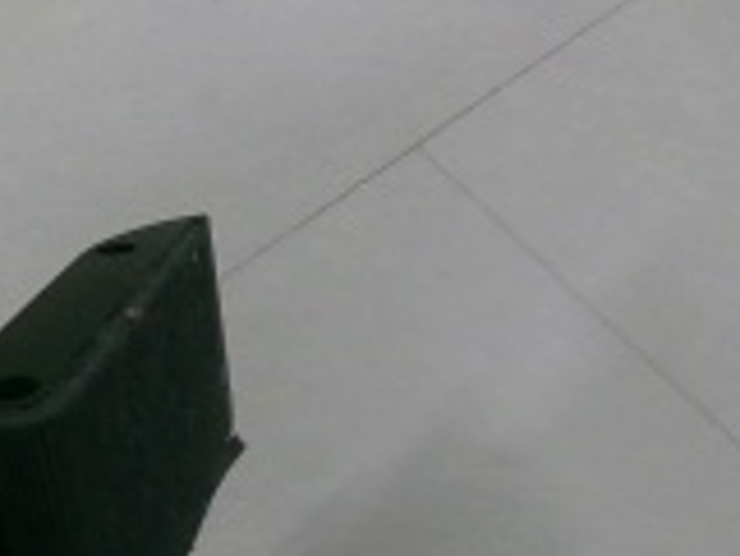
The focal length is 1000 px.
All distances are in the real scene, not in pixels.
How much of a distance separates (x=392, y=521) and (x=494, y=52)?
0.085 meters

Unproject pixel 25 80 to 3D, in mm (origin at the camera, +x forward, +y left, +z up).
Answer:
(178, 57, 32)

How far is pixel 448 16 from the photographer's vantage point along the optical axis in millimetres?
180

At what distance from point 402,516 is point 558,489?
2.2 centimetres

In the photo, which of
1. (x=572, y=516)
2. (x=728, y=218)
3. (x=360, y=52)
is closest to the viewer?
(x=572, y=516)

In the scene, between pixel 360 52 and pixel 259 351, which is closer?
pixel 259 351

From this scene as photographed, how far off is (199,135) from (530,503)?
3.20 inches

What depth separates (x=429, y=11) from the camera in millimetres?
181

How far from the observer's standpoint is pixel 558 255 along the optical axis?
153mm

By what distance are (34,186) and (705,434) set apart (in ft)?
0.362

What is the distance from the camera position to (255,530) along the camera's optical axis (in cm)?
13.4

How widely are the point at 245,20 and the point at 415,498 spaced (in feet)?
0.303

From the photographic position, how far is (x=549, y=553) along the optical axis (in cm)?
12.9

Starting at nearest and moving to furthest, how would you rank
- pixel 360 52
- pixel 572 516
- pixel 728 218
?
pixel 572 516, pixel 728 218, pixel 360 52

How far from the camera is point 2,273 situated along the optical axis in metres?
0.158

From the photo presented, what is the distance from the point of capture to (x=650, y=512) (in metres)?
0.131

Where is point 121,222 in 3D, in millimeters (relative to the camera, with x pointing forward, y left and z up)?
(162, 38, 8)

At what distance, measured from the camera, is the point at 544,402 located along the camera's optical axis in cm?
14.1

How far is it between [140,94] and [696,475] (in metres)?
0.109

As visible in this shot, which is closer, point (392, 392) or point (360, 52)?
point (392, 392)

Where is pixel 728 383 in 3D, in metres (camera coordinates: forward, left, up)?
(0.140, -0.052, -0.015)

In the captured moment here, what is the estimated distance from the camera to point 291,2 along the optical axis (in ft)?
0.604

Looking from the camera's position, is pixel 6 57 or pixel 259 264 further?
pixel 6 57
